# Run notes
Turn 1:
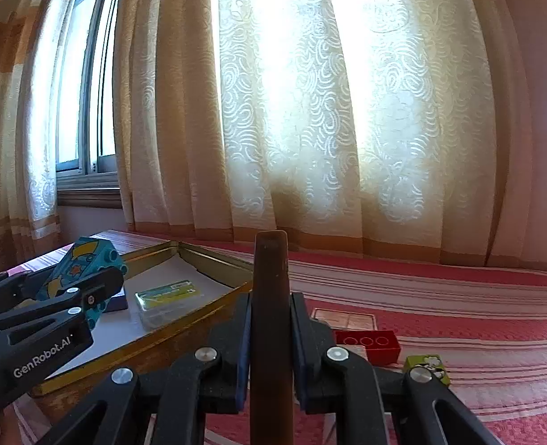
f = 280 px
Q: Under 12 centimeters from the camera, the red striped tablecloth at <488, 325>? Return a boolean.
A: false
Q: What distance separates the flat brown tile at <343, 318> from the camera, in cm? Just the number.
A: 28.0
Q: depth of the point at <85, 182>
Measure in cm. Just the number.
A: 80.3
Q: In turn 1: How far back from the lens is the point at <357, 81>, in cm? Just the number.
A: 41.5
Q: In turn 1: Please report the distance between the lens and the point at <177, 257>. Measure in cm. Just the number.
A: 42.4
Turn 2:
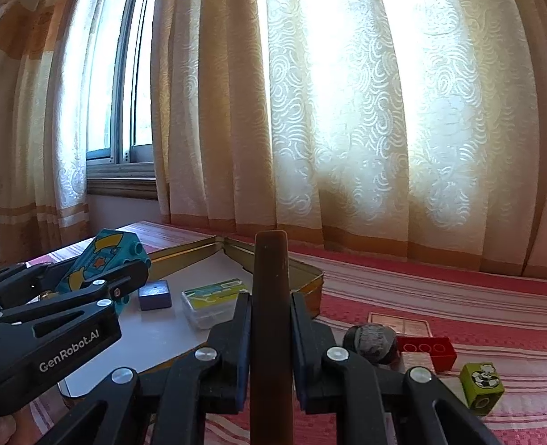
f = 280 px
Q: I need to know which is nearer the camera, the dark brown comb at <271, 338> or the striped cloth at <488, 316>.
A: dark brown comb
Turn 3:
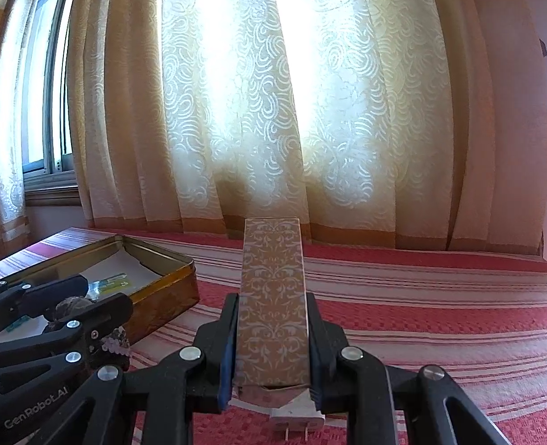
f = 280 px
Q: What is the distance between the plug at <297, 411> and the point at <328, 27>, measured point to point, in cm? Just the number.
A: 49.1
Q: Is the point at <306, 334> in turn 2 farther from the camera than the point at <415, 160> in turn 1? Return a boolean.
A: false
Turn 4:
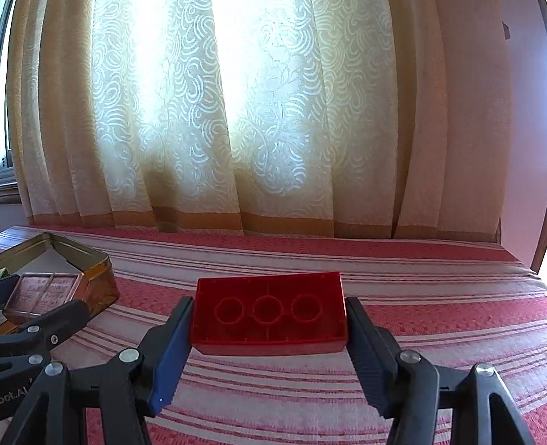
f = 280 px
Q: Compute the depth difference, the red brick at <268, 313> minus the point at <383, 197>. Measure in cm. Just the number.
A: -31.3
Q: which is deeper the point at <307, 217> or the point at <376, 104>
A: point at <307, 217>
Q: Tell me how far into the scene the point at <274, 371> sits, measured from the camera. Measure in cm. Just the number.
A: 19.6
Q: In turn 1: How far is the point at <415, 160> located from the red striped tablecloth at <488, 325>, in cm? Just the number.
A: 27.9
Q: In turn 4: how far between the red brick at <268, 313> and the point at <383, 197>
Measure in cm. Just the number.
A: 36.9
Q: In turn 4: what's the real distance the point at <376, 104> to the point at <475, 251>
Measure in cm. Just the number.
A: 31.3
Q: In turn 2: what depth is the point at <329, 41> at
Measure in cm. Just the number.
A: 42.0
